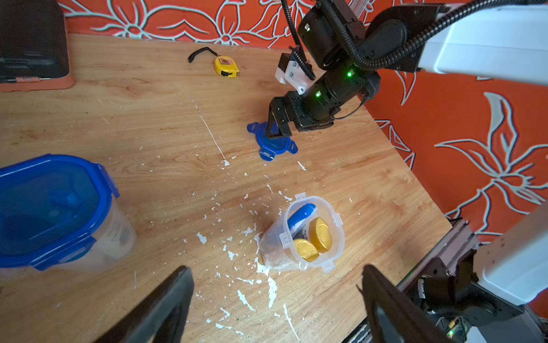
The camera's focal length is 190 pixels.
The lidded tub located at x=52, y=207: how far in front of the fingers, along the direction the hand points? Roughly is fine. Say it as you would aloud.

Six centimetres.

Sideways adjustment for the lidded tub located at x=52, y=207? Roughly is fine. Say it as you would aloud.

Left by eighteen centimetres.

